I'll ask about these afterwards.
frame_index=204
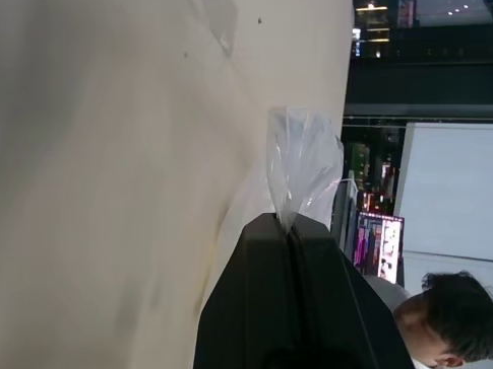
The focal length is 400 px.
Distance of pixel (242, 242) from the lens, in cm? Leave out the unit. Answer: 8.0
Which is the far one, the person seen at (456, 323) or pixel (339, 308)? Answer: person seen at (456, 323)
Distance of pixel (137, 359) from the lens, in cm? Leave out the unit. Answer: 13.4
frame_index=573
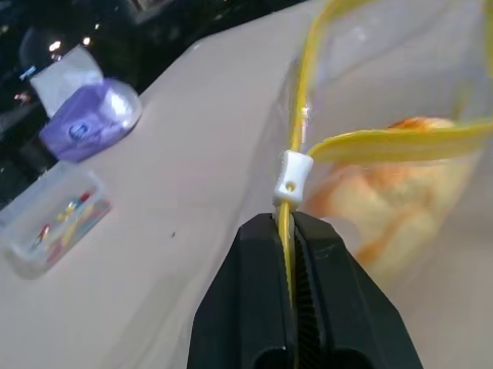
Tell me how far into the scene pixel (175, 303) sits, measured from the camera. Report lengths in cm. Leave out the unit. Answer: 24.6
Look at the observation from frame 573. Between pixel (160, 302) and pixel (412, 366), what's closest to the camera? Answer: pixel (412, 366)
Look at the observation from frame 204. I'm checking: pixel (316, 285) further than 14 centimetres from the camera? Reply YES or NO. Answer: NO.
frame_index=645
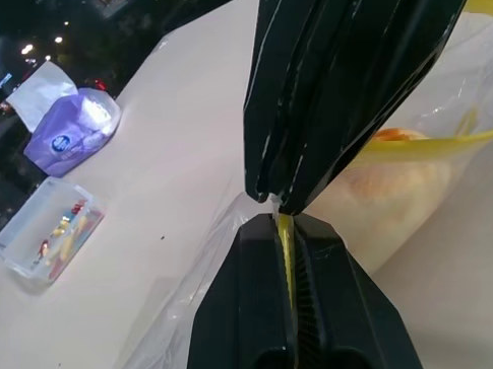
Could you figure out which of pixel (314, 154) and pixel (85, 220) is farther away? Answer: pixel (85, 220)
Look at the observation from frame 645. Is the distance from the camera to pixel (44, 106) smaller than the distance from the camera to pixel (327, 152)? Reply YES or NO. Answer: NO.
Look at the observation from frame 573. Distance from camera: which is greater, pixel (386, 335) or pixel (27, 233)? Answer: pixel (27, 233)
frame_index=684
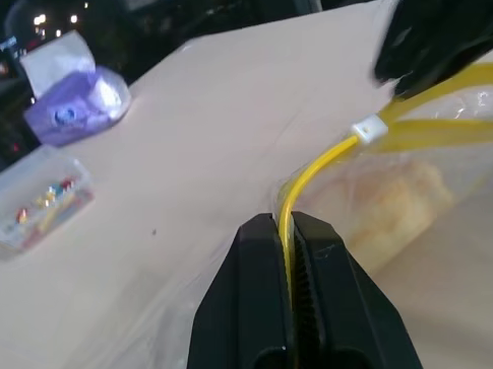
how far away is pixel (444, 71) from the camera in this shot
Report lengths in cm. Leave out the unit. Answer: 9.9
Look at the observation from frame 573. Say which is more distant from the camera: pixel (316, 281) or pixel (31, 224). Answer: pixel (31, 224)
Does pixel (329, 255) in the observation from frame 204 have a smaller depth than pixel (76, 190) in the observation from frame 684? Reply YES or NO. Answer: YES.
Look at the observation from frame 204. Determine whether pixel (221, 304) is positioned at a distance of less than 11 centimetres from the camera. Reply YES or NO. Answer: YES.
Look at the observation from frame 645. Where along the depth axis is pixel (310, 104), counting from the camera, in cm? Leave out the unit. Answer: 7.6
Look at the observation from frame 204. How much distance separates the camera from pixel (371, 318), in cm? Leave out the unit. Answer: 6.2
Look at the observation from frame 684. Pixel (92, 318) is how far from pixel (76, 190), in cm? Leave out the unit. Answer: 17.7
